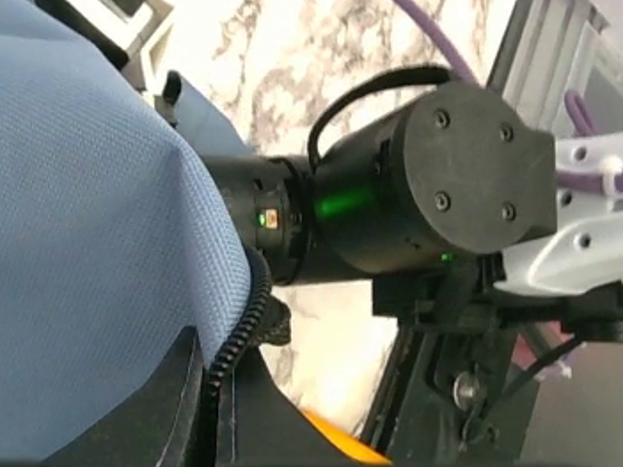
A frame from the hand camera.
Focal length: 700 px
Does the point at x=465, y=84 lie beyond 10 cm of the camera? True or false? true
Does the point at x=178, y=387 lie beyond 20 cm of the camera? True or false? false
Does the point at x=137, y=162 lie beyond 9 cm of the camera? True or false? true
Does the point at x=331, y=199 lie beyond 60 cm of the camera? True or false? false
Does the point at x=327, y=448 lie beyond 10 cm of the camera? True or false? false
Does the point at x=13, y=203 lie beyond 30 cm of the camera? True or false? false
